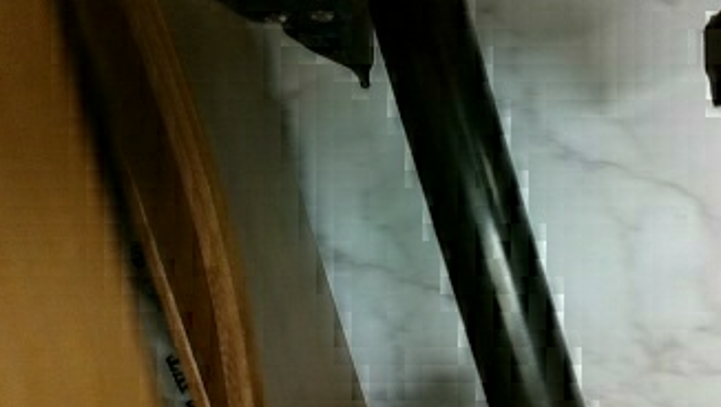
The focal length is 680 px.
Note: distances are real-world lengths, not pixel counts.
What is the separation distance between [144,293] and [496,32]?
0.517ft

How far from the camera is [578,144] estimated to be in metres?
0.228

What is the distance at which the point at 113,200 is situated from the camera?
115 millimetres

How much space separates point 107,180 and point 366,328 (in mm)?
141

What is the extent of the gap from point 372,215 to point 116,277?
13.2 cm

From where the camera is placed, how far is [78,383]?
11.4 centimetres

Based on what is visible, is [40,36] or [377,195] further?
[377,195]

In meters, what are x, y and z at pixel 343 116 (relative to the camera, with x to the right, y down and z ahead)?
(-0.006, -0.030, 0.237)

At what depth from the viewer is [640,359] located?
22.9 centimetres

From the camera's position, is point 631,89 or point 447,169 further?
point 631,89

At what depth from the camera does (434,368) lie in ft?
0.779

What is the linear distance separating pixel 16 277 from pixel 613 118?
0.604 feet

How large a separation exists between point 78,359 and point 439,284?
143mm

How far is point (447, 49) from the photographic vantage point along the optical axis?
0.486 feet

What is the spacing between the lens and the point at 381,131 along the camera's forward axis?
23.6cm

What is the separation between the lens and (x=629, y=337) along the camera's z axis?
0.229 metres

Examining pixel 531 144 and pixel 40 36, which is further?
pixel 531 144

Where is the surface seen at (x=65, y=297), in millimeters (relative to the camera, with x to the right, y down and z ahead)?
(-47, 15, 113)

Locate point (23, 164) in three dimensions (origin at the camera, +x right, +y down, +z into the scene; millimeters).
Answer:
(-53, -6, 113)

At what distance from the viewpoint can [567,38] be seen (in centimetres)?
22.7

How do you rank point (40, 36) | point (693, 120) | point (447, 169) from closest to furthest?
1. point (40, 36)
2. point (447, 169)
3. point (693, 120)

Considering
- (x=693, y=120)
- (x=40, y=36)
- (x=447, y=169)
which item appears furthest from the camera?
(x=693, y=120)

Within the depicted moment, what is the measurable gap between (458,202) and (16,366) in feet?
0.293
